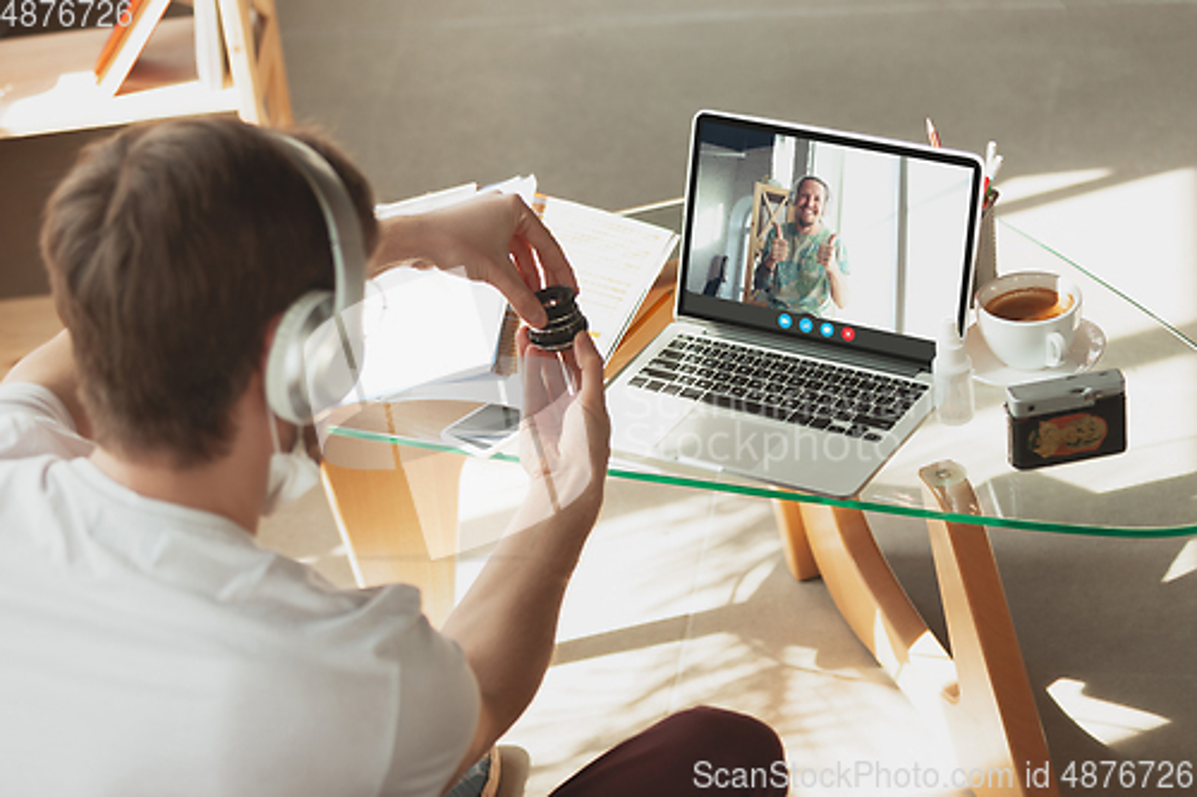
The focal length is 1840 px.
Q: Give me the longest visible dimension of the saucer. Use m.
A: About 0.13 m.
Q: Which is larger in absolute terms, the white over-ear headphones or the laptop keyboard?
A: The laptop keyboard.
Q: With the gripper opened to 0.2 m, will the laptop fit between the fingers? Write 1 for yes and 0 for no.
A: 0
Q: Of the white over-ear headphones and the saucer, which lies nearer to the camera?
A: The white over-ear headphones.
